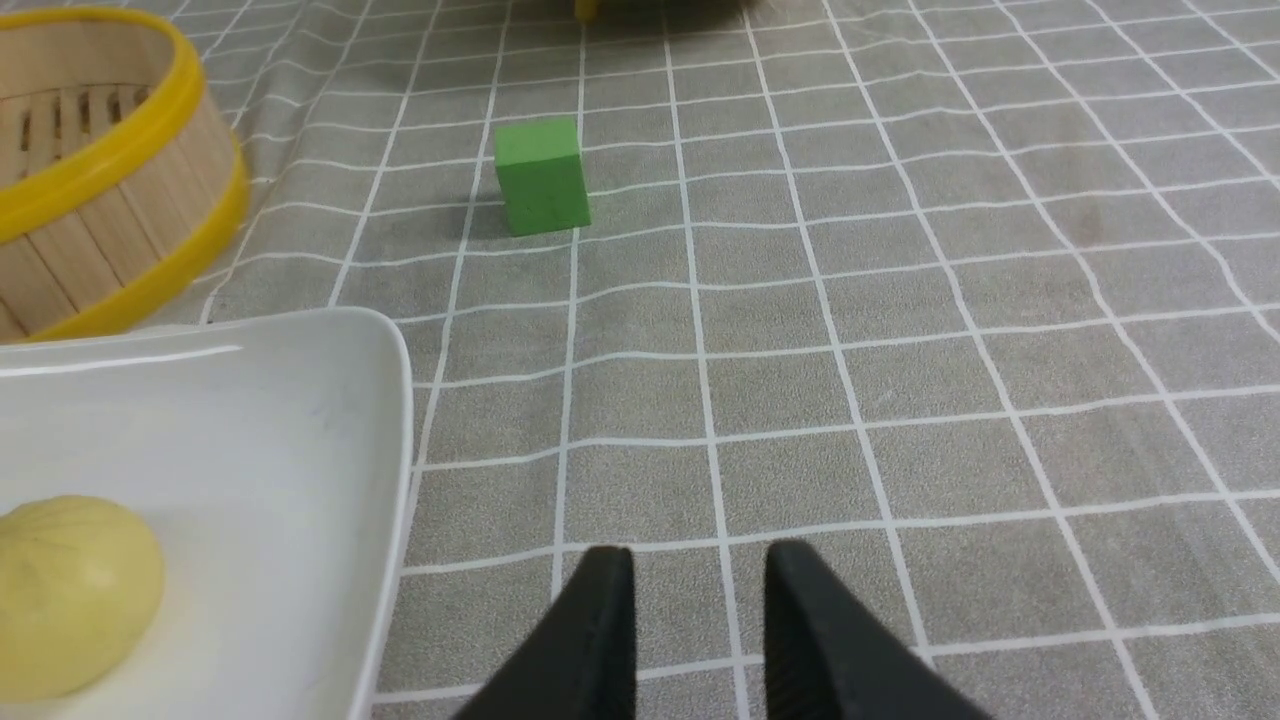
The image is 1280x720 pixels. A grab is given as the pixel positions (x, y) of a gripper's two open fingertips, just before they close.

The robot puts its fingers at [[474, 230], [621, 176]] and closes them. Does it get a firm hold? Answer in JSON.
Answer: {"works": true}

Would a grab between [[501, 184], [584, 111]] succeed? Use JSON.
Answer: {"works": false, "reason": "finger_hits_object"}

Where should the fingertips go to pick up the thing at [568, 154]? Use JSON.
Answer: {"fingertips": [[482, 203], [610, 185]]}

